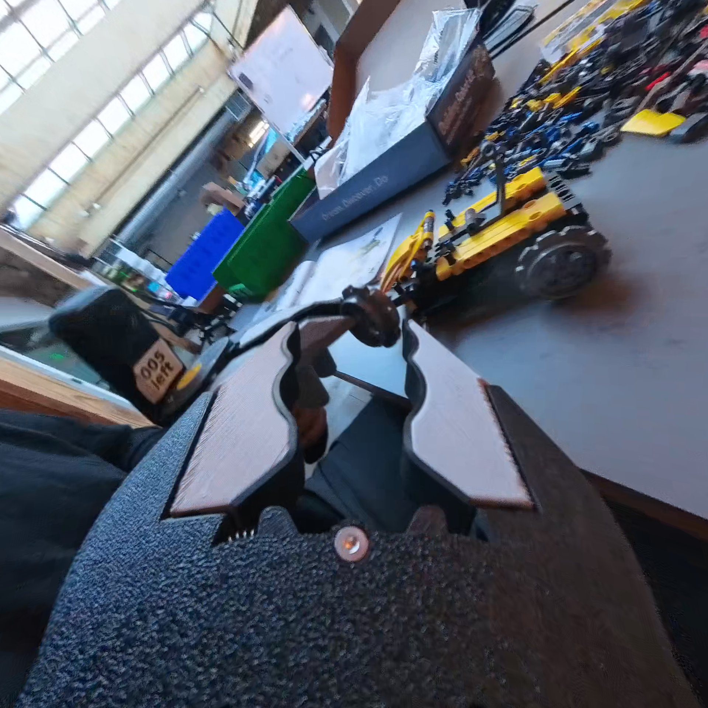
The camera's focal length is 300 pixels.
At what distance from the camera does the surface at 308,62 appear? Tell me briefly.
About 108.3 inches from the camera.

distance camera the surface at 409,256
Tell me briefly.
8.4 inches, roughly.

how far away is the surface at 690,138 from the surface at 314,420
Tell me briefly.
11.4 inches or so.

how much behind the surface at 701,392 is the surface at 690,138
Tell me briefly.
By about 2.3 inches.

